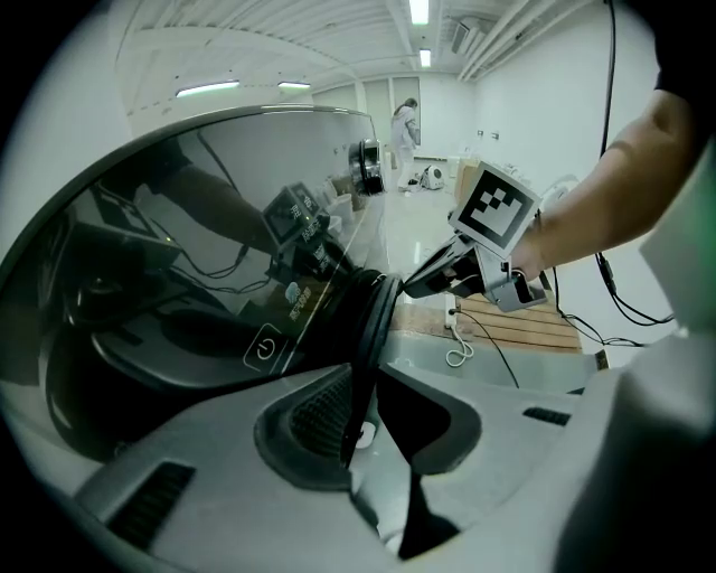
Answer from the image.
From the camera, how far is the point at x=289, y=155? 2.4 in
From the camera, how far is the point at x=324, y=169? 3.6 in
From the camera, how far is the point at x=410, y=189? 107.9 in
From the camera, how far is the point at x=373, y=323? 4.8 in
